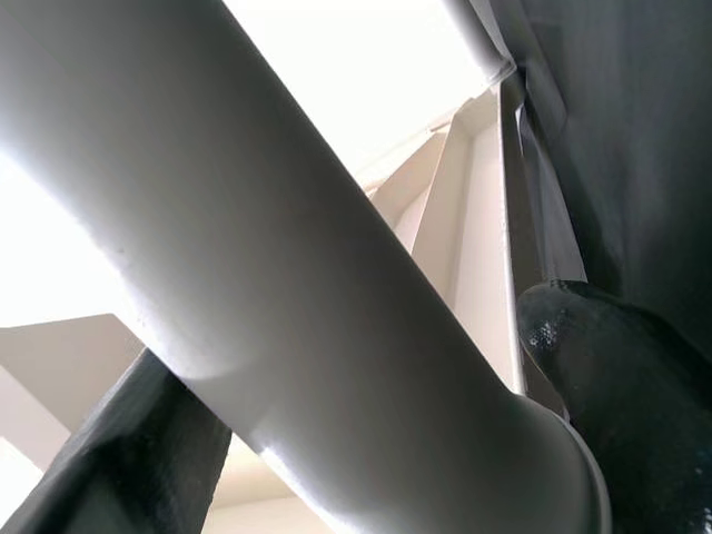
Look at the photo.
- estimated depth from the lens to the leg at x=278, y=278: 6 cm.
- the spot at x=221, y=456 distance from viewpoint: 7 cm.
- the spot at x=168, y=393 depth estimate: 6 cm.
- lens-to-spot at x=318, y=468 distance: 6 cm.
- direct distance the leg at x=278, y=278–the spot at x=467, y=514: 4 cm.
